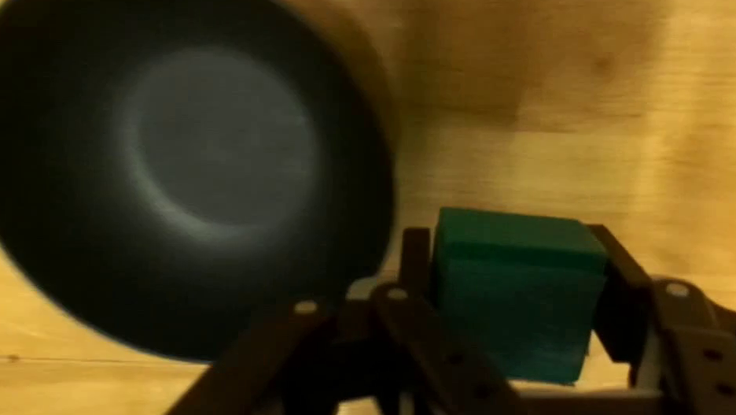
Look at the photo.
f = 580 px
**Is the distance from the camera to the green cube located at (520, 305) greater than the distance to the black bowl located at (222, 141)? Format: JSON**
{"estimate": false}

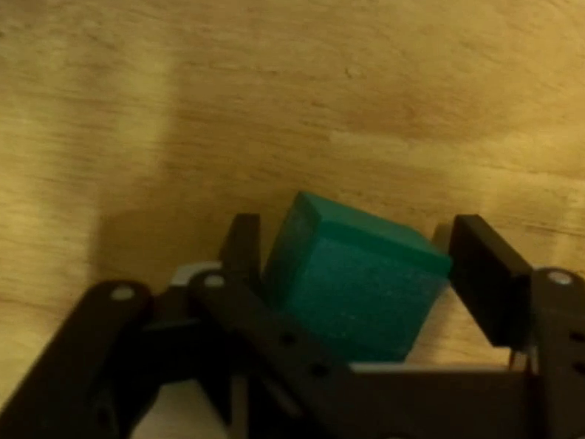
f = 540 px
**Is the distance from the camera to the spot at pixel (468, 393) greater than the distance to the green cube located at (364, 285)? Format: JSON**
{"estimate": false}

